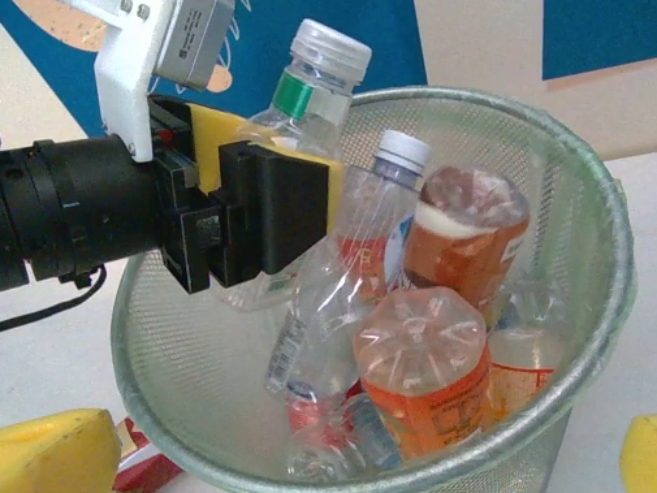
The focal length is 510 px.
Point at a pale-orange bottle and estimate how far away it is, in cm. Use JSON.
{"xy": [423, 359], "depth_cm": 21.9}
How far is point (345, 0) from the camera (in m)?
0.501
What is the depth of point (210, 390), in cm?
31.0
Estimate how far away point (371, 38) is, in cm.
53.0
